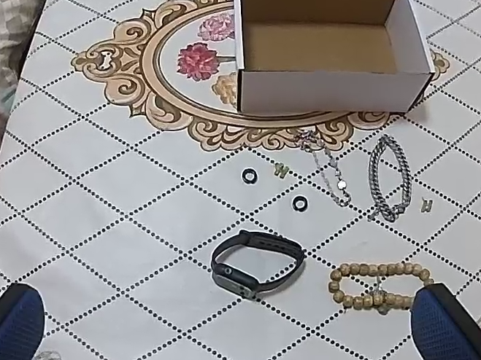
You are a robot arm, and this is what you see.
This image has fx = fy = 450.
(1) Which would more easily pass through a narrow gap, the black smartwatch or the diamond-patterned cloth at x=125, y=152?
Solution: The black smartwatch
(2) Is the black smartwatch more likely than the diamond-patterned cloth at x=125, y=152 to fit entirely within the robot hand?
Solution: Yes
